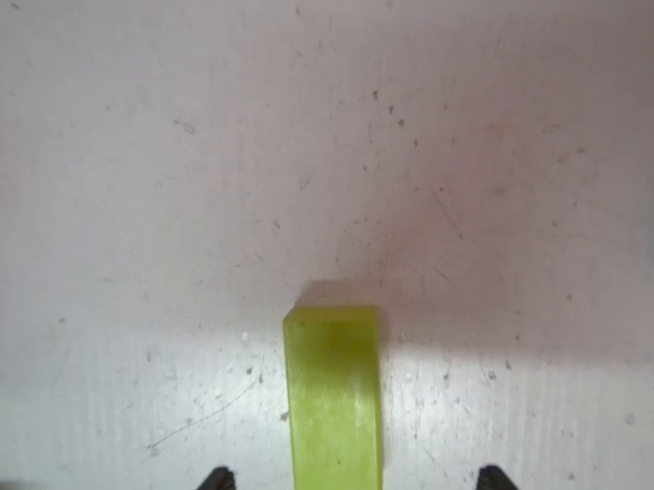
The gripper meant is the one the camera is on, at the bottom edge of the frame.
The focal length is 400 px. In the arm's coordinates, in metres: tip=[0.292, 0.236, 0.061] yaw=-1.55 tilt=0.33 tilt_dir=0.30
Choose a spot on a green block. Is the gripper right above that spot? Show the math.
Green block: at (329, 334)
Where the gripper would land: (375, 412)
Gap right in the image ≈ -0.014 m
Gap up in the image ≈ 0.024 m
Image right, in the arm's axes = (cos(yaw), sin(yaw)) = (cos(-1.55), sin(-1.55)) = (0.021, -1.000)
Image up, in the arm's axes = (-sin(yaw), cos(yaw)) = (1.000, 0.021)
Move = gap right × image right + gap up × image up = -0.014 × (0.021, -1.000) + 0.024 × (1.000, 0.021) = (0.024, 0.015) m
New position = tip + move = (0.292, 0.236) + (0.024, 0.015) = (0.316, 0.251) m
Length of the move = √(0.024² + 0.015²) = 0.028 m
Lined up (within 0.02 m)? 0.028 ≥ 0.02, so no
